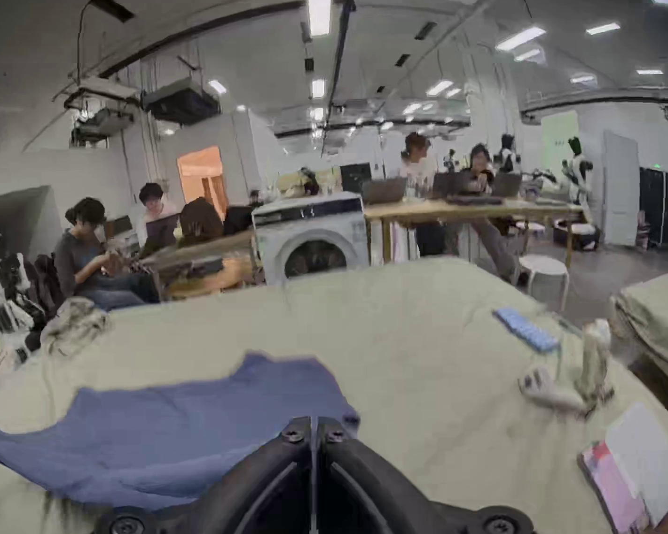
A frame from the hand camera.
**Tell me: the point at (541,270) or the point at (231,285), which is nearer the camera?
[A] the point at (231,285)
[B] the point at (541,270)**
B

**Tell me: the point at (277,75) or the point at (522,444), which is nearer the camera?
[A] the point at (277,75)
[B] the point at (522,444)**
B

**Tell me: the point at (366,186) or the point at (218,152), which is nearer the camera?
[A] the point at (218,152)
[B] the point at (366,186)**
B

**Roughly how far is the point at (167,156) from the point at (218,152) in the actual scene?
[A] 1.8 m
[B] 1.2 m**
B

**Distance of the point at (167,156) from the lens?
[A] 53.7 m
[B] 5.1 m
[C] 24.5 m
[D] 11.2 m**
B

